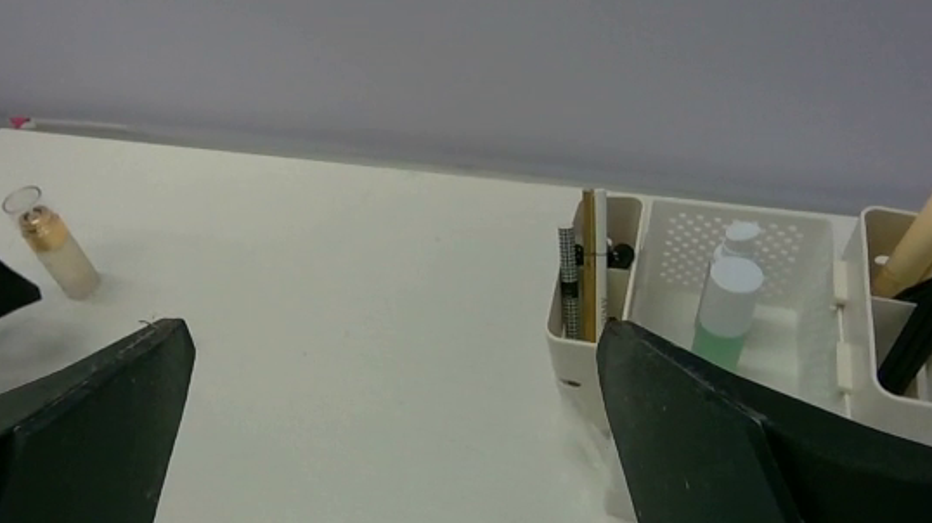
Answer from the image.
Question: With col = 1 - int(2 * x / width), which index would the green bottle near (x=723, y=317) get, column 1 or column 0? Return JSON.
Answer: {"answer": "column 0"}

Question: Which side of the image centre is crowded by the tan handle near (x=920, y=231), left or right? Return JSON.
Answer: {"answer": "right"}

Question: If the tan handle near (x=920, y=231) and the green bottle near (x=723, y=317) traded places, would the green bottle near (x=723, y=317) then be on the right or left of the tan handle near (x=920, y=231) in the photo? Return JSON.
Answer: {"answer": "right"}

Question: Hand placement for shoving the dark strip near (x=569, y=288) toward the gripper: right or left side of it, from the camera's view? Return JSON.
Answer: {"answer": "right"}

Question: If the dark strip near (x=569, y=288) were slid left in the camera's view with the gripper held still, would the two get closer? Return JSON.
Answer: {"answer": "yes"}

